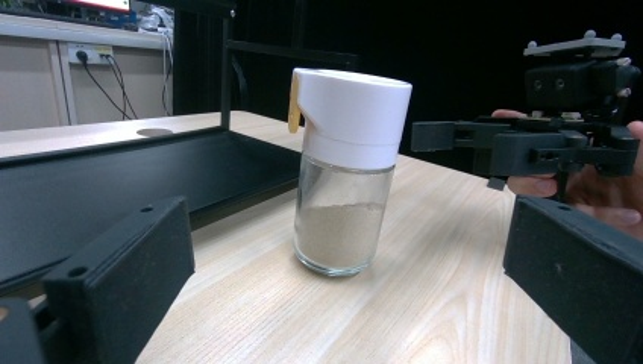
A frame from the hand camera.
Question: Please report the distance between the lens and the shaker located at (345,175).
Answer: Roughly 7.9 in.

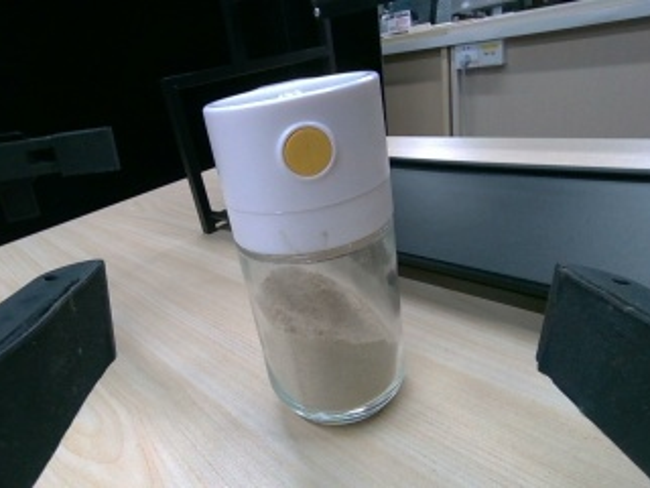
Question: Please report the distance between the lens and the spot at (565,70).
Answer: Roughly 58.1 in.

